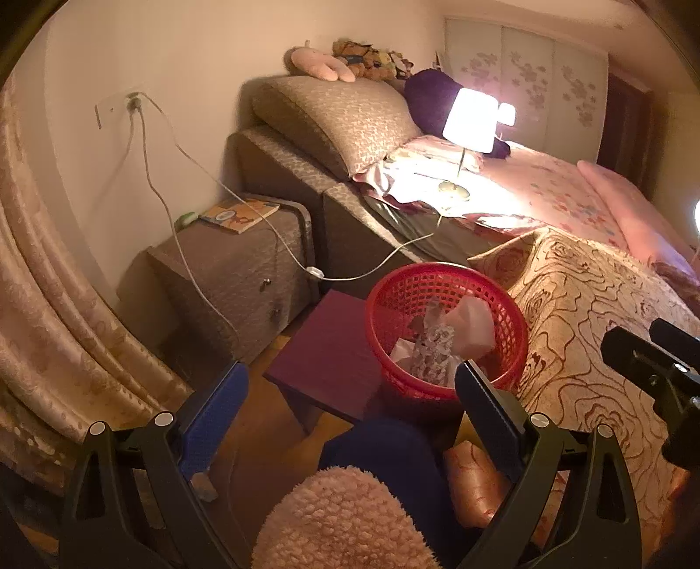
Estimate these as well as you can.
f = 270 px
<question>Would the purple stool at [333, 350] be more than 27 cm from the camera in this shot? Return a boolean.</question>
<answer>True</answer>
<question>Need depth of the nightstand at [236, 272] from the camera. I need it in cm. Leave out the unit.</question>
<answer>68.0</answer>
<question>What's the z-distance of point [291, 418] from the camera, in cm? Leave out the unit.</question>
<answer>77.1</answer>
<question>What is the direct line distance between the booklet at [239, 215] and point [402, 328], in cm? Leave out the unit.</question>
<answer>67.3</answer>
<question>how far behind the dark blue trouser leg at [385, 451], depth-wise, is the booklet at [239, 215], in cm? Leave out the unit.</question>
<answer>58.1</answer>
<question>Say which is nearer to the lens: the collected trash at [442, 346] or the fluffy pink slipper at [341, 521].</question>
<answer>fluffy pink slipper</answer>
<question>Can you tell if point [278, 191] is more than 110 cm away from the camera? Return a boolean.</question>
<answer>False</answer>
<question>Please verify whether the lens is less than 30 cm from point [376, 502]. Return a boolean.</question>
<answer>True</answer>
